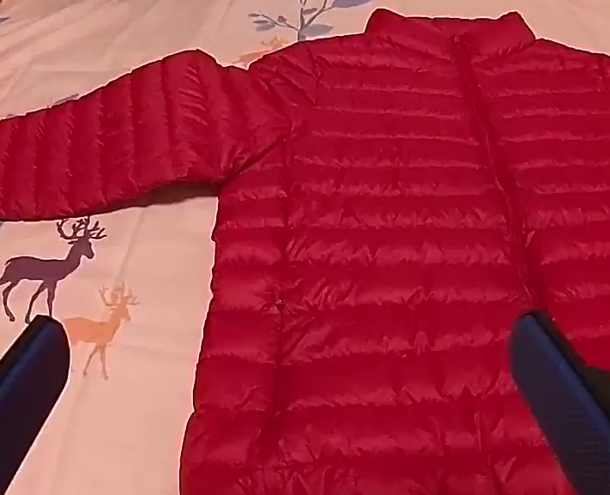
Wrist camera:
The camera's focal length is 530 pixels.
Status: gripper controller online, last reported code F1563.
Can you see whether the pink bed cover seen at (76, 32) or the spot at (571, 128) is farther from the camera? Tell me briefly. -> The pink bed cover seen at (76, 32), by depth.
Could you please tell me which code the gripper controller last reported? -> The last reported code was F1563.
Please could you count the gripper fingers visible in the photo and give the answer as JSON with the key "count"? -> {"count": 2}
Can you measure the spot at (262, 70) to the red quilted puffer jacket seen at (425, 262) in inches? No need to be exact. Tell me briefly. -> 10 inches
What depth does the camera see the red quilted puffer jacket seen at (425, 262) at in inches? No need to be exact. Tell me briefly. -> The red quilted puffer jacket seen at (425, 262) sits about 14 inches away.
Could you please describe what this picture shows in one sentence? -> A red quilted puffer jacket is laid out on a pale pink fabric printed with deer and trees, with two dark gripper fingers visible at the lower edges.
